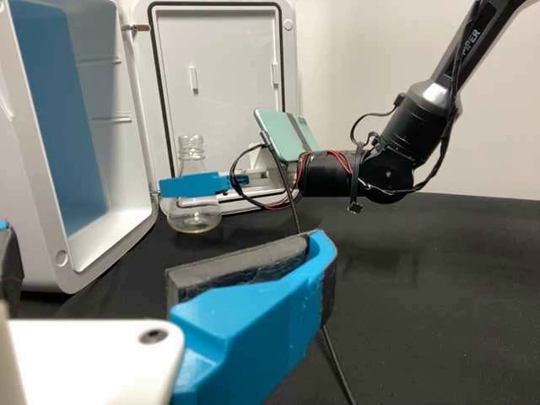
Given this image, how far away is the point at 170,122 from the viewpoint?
0.616m

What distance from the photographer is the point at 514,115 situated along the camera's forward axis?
64.6 centimetres

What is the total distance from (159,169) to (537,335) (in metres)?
0.539

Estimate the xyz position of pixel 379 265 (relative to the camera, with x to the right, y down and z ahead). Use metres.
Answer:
(0.144, 0.080, 0.491)

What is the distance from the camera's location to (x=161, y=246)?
0.579m

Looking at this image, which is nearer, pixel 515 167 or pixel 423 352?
pixel 423 352

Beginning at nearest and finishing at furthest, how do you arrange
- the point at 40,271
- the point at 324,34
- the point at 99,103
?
the point at 40,271, the point at 99,103, the point at 324,34

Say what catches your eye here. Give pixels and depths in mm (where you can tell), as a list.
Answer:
- flask (194, 217)
- open door (214, 75): 621 mm

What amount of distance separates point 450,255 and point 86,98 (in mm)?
575

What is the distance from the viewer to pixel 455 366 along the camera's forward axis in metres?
0.328

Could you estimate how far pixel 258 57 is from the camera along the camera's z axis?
635 millimetres

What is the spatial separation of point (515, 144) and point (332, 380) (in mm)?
563

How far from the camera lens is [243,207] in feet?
2.267

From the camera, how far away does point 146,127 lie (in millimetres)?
605

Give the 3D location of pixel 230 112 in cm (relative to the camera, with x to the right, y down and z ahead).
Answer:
(-6.4, -15.6, 64.4)

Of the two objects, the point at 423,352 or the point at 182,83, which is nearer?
the point at 423,352

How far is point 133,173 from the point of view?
618 mm

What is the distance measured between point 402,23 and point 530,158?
1.048 feet
